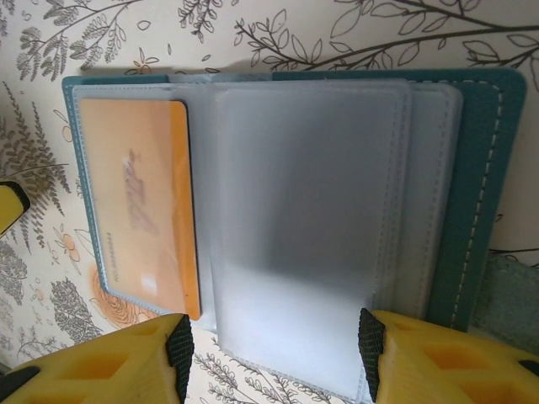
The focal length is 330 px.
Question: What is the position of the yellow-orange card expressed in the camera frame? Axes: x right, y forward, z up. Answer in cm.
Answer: [-5.2, 12.9, -0.2]

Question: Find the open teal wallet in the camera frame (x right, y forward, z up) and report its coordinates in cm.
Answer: [4.8, 7.4, 0.2]

